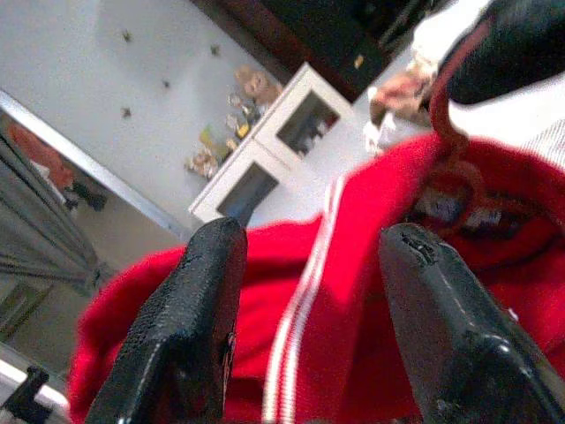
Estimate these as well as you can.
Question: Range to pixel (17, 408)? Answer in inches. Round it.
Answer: Around 18 inches

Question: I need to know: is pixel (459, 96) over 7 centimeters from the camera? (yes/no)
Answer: Yes

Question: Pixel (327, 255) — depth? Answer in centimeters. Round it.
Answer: Around 13 centimeters

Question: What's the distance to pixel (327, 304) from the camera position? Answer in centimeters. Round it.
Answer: Around 12 centimeters

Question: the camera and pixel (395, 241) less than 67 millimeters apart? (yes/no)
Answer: No

